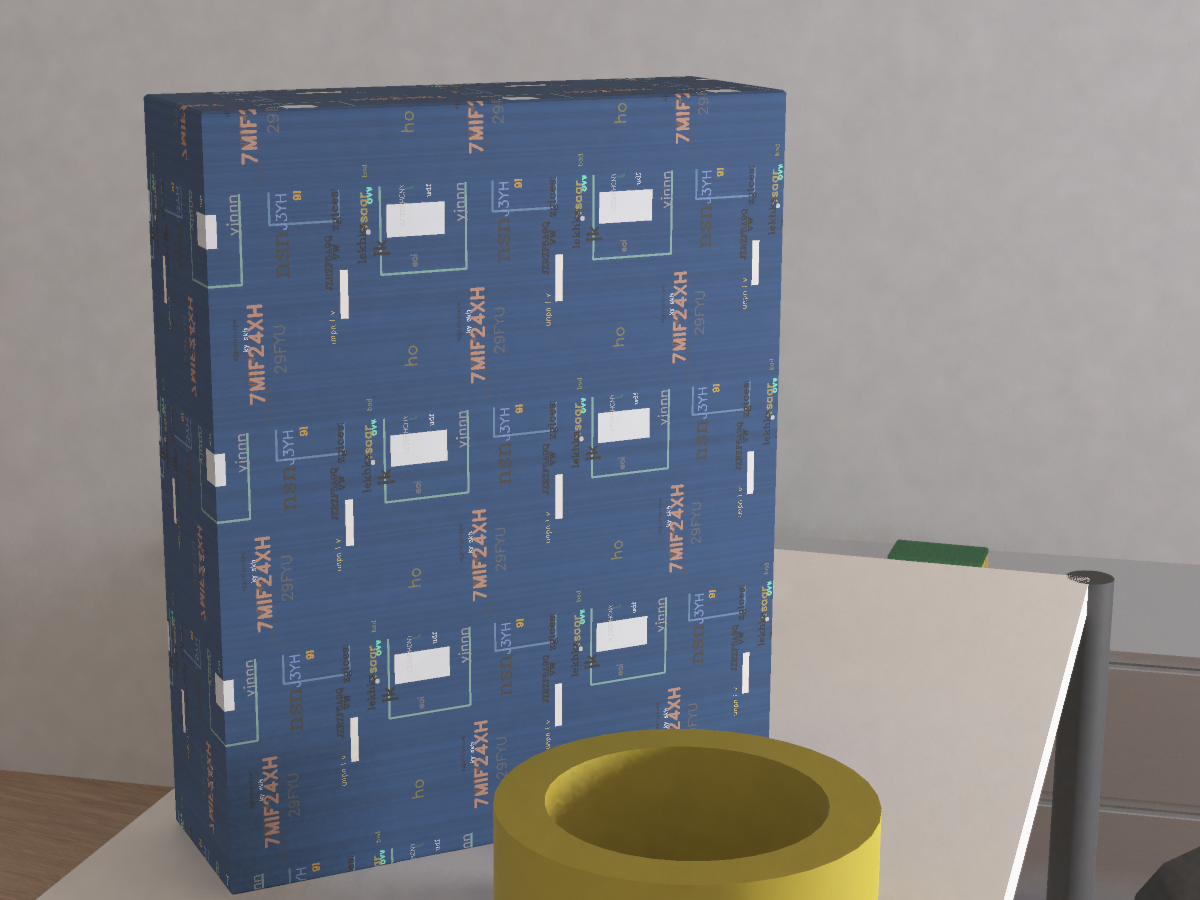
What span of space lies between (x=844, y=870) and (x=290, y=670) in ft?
0.568

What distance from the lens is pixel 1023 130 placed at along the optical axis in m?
3.080

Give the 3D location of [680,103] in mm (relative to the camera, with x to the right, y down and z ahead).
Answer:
(24, -102, 637)

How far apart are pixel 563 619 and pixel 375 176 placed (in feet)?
0.488

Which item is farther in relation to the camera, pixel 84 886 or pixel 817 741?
pixel 817 741

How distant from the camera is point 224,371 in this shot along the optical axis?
59.3 centimetres

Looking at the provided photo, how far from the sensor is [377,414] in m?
0.616

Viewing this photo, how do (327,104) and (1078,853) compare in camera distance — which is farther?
(1078,853)

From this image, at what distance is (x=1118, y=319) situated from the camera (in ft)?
10.213

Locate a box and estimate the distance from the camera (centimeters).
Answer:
(455, 444), 62.9 centimeters

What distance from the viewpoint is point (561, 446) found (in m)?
0.645

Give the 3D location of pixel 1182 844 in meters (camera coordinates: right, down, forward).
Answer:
(0.566, 0.383, 2.112)

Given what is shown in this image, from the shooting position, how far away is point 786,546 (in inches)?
95.53

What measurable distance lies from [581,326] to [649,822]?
0.477 ft

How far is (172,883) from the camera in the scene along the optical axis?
63.8 cm

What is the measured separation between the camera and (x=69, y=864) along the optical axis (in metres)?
3.356

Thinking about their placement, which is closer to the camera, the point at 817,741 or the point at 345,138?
the point at 345,138

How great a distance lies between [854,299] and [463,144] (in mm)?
2619
